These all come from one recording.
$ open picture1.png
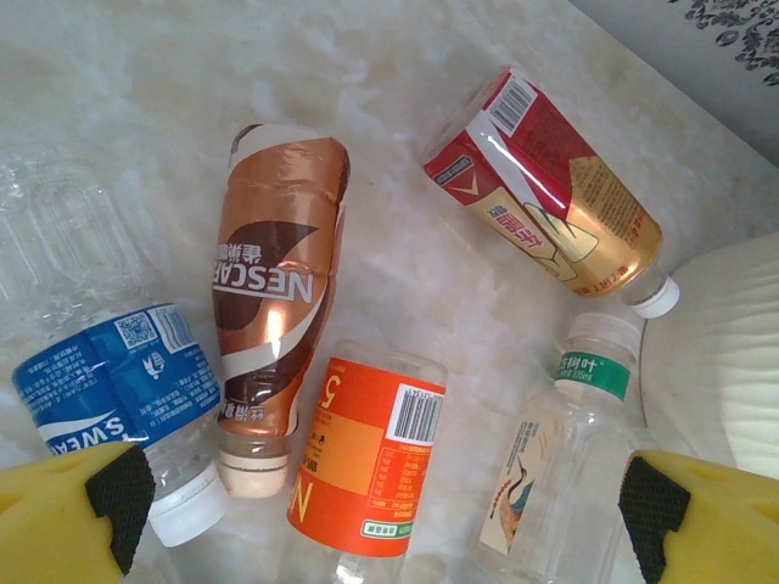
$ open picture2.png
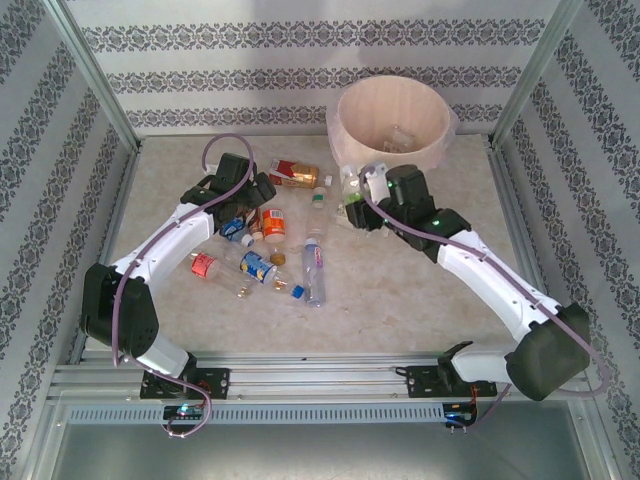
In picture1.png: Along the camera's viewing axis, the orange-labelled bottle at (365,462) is 20.0 cm out.
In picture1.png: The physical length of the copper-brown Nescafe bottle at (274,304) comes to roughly 16.2 cm.
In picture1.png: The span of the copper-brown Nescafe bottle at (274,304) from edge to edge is 5.0 cm.
